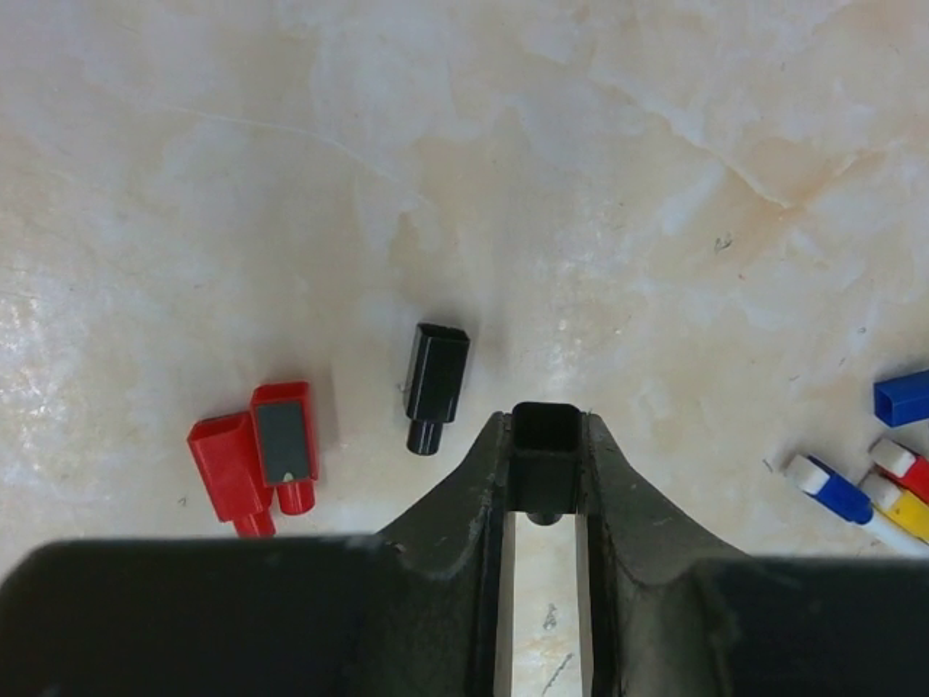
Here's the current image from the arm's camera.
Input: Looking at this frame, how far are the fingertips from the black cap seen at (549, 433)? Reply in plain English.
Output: From the end effector fingertips to the black cap seen at (549, 433) it is 1.3 centimetres.
